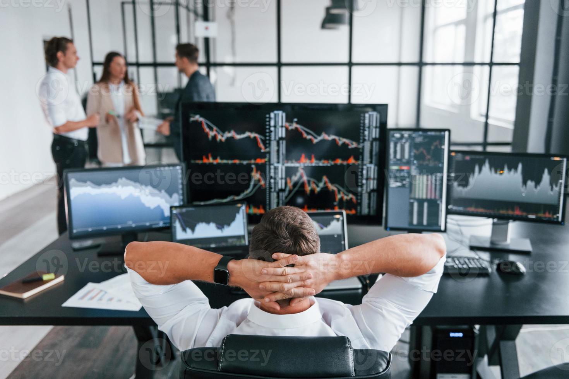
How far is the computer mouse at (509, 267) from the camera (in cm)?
171.3
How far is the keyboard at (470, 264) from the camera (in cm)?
171.3
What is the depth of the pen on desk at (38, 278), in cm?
162.9
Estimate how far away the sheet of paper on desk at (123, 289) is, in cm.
160.4
